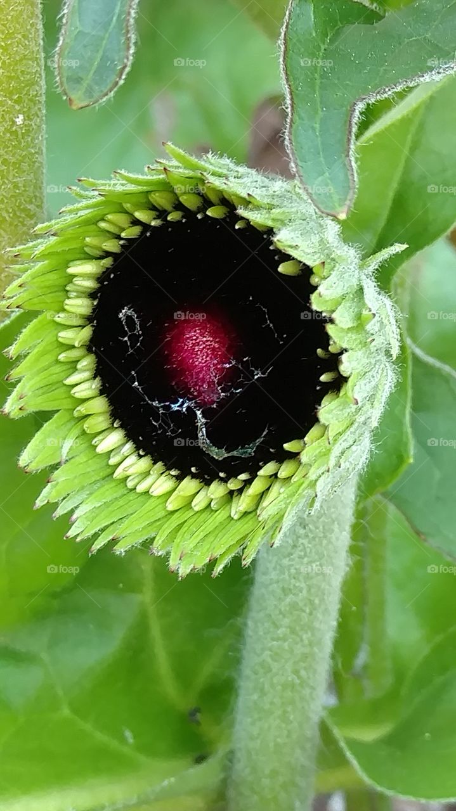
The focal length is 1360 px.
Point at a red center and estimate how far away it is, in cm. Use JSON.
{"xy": [200, 355], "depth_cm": 12.4}
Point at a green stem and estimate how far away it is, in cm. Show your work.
Position in the image: (375, 598)
Endpoints: (374, 498), (377, 695)
Size in pixels = √((377 − 374)² + (695 − 498)²) = 197 px
True size ≈ 2.4 cm
Distance from the camera = focal length × true size ÷ size in pixels = 1360 × 2.4 ÷ 197 = 16.6 cm
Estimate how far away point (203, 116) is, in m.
0.213
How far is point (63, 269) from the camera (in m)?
0.124
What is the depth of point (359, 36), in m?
0.116
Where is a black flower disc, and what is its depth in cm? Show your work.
Position in the image: (209, 347)
Endpoints: (165, 223), (253, 474)
Size in pixels = √((253 − 165)² + (474 − 223)²) = 266 px
True size ≈ 2.4 cm
Distance from the camera = focal length × true size ÷ size in pixels = 1360 × 2.4 ÷ 266 = 12.3 cm
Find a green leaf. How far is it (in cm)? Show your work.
Position in the image: (391, 436)
Endpoints: (373, 495), (404, 344)
Size in pixels = √((404 − 373)² + (495 − 344)²) = 154 px
True size ≈ 1.5 cm
Distance from the camera = focal length × true size ÷ size in pixels = 1360 × 1.5 ÷ 154 = 13.2 cm
